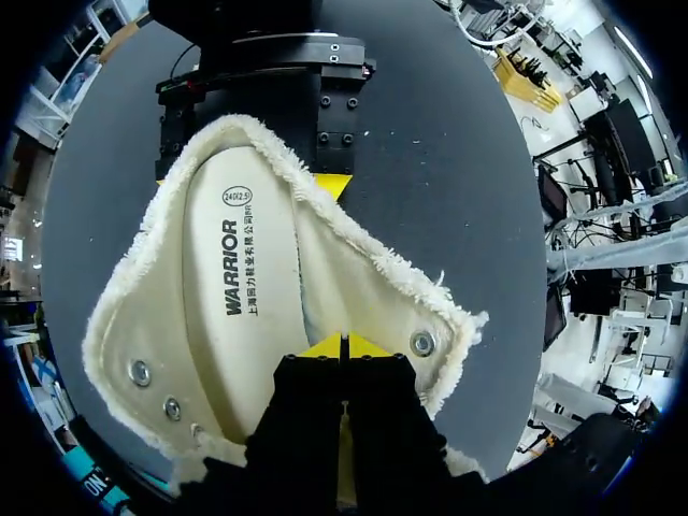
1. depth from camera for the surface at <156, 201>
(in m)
Approx. 0.075 m.
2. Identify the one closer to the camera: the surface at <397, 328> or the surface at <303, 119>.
The surface at <397, 328>.
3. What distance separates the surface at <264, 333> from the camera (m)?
Approx. 0.103 m.
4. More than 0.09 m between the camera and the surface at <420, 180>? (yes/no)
Yes.
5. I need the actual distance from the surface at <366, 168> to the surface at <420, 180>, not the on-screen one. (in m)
Approx. 0.040 m.
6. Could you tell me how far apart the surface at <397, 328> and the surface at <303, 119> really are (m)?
Approx. 0.147 m.
